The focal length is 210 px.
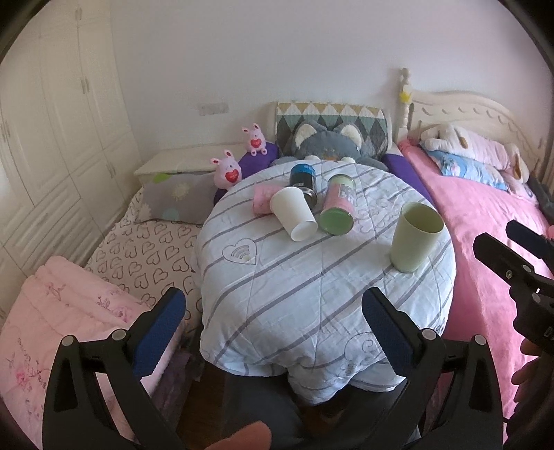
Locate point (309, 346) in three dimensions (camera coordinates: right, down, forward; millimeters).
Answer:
(49, 156, 245)

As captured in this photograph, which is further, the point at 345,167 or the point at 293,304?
the point at 345,167

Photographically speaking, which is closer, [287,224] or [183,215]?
[287,224]

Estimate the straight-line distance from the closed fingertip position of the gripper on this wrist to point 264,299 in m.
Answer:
0.179

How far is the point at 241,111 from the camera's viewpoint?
50.65 inches

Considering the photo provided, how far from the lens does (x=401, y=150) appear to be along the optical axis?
1.034 metres

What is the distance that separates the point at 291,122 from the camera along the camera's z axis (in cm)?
107.7

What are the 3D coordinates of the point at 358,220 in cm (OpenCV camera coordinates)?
(17.3, -1.4, 40.3)

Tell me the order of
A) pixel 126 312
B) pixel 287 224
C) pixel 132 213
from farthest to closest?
pixel 132 213, pixel 126 312, pixel 287 224

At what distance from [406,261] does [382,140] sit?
3.182ft

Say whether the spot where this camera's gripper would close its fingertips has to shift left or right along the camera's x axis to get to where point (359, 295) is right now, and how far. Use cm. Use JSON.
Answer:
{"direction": "right", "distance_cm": 12.7}

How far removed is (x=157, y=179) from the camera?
4.009 feet

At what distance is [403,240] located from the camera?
0.271 meters

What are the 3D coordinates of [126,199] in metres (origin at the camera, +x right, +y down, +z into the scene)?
(-1.344, -0.260, 1.635)

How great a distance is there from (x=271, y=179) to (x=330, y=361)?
1.436 ft

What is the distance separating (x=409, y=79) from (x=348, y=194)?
1.105 metres

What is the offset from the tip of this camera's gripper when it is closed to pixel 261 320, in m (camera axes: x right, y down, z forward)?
(-0.014, 0.094, 0.144)

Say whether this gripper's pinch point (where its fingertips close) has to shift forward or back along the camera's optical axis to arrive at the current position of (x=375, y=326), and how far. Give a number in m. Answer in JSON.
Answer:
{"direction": "back", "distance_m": 0.044}

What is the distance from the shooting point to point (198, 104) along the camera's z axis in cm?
131.0

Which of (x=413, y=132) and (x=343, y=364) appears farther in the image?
(x=413, y=132)

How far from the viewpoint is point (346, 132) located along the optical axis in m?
0.959

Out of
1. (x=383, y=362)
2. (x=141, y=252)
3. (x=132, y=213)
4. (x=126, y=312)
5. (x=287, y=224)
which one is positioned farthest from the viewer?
(x=132, y=213)

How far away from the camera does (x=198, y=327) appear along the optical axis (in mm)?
685

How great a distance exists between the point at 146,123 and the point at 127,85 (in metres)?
0.446

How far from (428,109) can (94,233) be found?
252.0 cm

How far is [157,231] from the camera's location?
1060 millimetres

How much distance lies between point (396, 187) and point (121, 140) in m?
2.055
